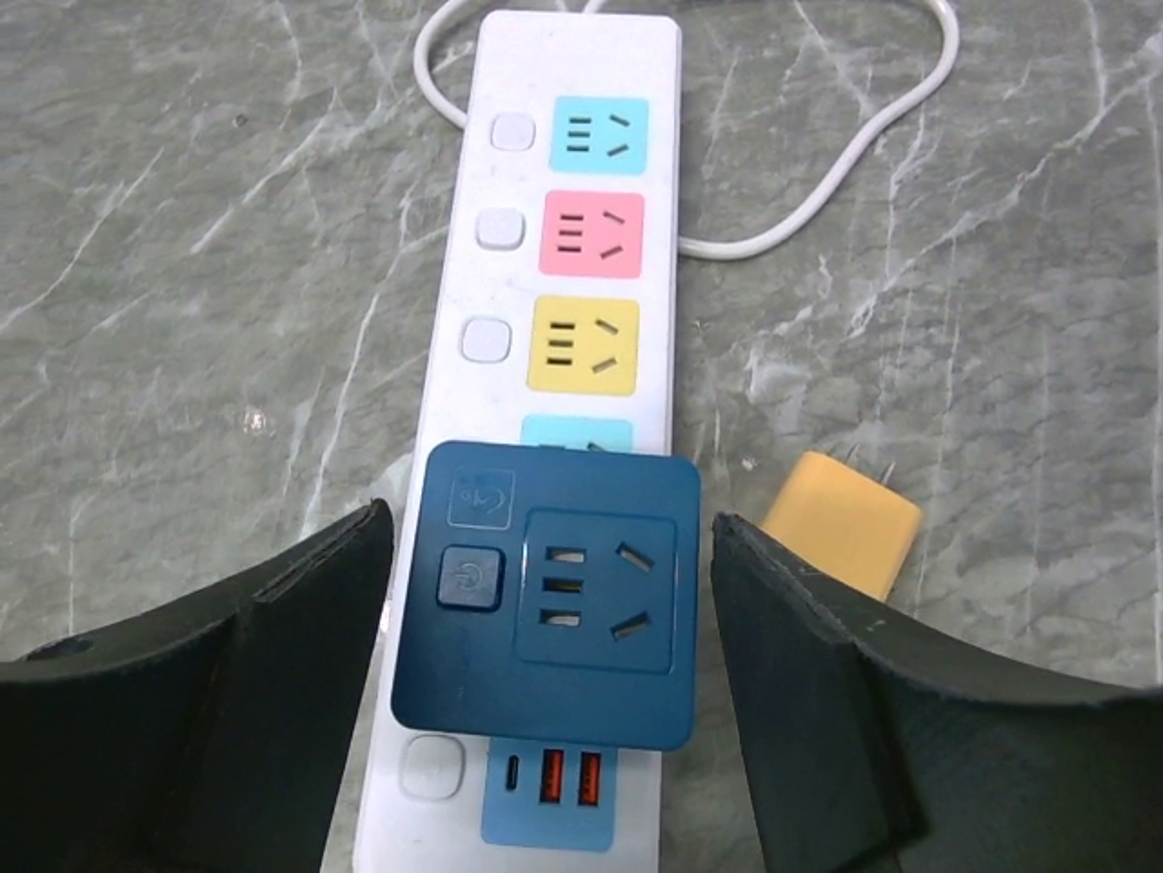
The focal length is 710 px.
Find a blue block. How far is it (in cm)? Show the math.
Position in the image: (578, 655)
Endpoints: (539, 741), (562, 449)
Span in pixels = sqrt((562 - 539)^2 + (741 - 449)^2) = 293 px
True span: about 5.8 cm
Distance = focal length * true span / span in pixels = 710 * 5.8 / 293 = 14.1 cm
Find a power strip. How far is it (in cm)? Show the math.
Position in the image: (555, 313)
Endpoints: (416, 441), (670, 449)
Span in pixels = sqrt((670 - 416)^2 + (449 - 441)^2) = 254 px
True span: about 7.7 cm
Distance = focal length * true span / span in pixels = 710 * 7.7 / 254 = 21.5 cm
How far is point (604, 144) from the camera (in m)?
0.253
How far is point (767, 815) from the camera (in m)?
0.105
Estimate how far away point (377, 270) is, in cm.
27.7
